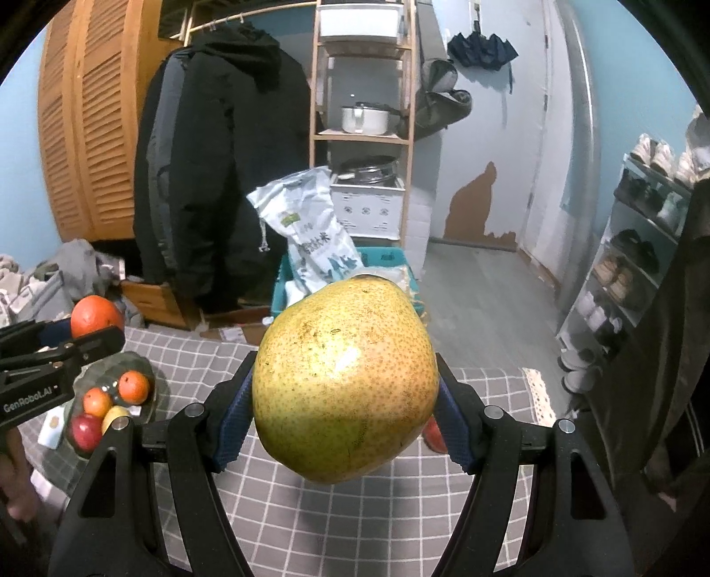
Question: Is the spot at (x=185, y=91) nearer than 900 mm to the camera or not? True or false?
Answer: true

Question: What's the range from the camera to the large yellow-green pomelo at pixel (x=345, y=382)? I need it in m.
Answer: Around 0.073 m.

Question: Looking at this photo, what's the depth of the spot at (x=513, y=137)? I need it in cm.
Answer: Close to 123.2 cm.

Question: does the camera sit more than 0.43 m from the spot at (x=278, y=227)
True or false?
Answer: true

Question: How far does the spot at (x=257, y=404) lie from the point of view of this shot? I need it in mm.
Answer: The depth is 83 mm.

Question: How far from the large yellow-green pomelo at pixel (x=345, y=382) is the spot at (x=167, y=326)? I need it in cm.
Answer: ~118.8 cm

